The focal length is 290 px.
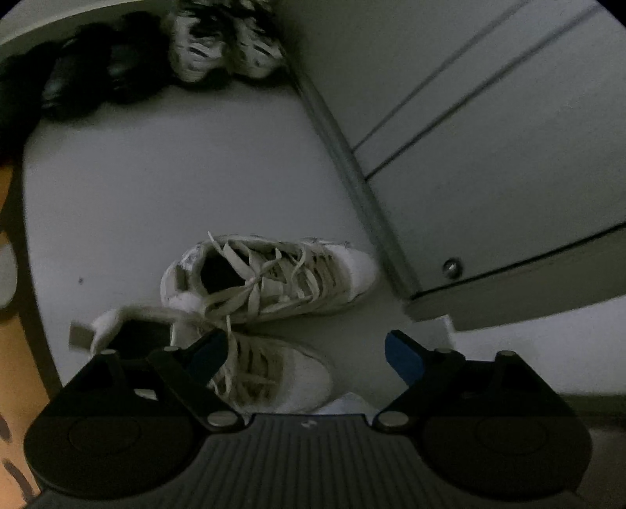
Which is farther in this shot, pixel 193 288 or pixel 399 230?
pixel 399 230

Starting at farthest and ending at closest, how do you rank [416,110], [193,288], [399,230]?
1. [399,230]
2. [416,110]
3. [193,288]

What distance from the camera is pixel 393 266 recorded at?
445 mm

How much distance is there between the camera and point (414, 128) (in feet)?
1.11

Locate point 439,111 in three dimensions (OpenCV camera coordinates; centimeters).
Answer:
(15.0, -19.3, 29.8)

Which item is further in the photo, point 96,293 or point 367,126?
point 367,126

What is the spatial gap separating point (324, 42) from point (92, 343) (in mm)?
536

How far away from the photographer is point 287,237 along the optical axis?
437 millimetres

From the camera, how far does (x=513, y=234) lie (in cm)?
29.3

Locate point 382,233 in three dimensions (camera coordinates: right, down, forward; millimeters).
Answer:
(102, -54, 441)

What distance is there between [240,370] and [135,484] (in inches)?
8.92

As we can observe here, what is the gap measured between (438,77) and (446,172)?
12.6 cm

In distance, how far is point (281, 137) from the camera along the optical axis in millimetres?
475

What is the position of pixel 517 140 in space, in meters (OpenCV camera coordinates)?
(0.220, -0.140, 0.241)

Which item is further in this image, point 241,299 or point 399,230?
point 399,230

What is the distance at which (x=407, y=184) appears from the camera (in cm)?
38.9

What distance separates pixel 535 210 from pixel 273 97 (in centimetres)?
47.7

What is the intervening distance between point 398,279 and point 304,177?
0.23 m

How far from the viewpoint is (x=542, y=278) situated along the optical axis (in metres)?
0.27

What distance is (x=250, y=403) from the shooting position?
259 mm

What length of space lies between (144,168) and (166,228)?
4.05 inches

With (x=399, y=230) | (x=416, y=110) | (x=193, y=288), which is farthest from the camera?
(x=399, y=230)

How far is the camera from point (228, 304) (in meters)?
0.25
